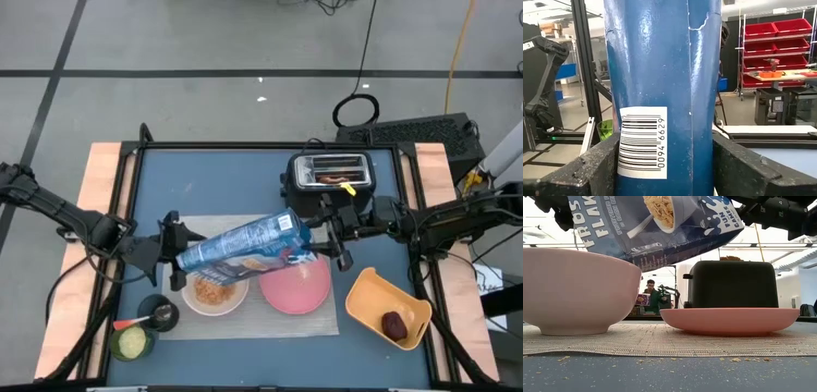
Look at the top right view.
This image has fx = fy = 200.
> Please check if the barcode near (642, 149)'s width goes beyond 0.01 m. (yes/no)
yes
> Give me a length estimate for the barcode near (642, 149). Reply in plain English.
close to 0.030 m
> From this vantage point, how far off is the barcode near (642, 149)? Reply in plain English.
It's about 0.082 m away.
